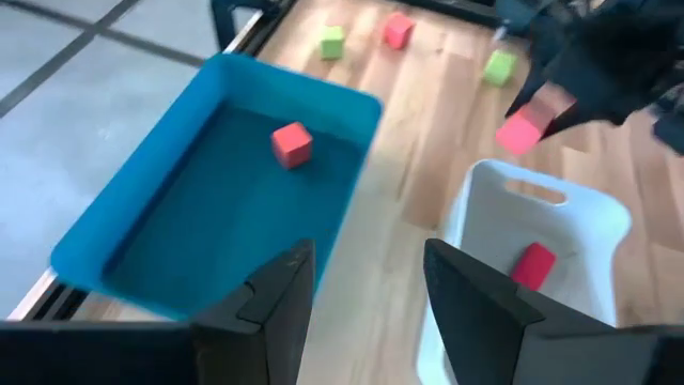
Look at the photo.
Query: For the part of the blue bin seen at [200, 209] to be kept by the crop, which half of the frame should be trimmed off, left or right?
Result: right
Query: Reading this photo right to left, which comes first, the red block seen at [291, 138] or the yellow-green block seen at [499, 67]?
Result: the yellow-green block
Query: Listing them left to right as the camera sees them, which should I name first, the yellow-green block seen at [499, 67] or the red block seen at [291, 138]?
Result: the red block
